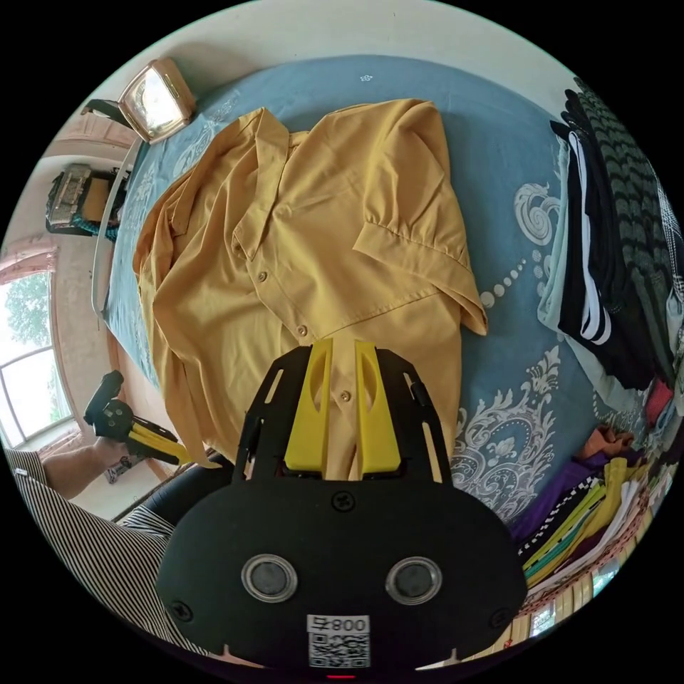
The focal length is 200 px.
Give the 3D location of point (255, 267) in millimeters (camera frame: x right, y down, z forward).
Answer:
(-142, -129, 289)

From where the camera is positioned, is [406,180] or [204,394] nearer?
[406,180]

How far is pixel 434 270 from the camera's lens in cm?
19.9

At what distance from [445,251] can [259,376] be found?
0.34 meters

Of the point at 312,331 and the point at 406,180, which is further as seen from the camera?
the point at 312,331

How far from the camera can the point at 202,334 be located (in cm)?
35.1

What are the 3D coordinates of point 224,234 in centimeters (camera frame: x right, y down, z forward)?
(-21.4, -20.5, 28.9)

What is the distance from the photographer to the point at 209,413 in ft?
1.27

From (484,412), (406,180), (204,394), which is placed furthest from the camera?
(204,394)

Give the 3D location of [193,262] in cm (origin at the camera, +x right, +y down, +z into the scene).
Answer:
(-29.3, -16.6, 30.3)

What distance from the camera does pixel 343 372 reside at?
0.28 meters

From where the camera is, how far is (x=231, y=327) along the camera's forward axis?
33.5 centimetres

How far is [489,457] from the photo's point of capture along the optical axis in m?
0.26

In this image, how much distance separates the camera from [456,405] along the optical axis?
24.2 centimetres

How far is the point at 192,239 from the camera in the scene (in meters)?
0.31

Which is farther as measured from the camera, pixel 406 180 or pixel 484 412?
pixel 484 412

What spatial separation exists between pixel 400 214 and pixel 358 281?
3.89 inches

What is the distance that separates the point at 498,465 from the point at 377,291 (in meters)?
0.37

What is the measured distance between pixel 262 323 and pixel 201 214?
0.982 feet

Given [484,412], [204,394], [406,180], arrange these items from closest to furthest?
[406,180], [484,412], [204,394]

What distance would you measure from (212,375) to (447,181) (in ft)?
1.73

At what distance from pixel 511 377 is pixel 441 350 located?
0.13m

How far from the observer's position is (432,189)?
0.598ft
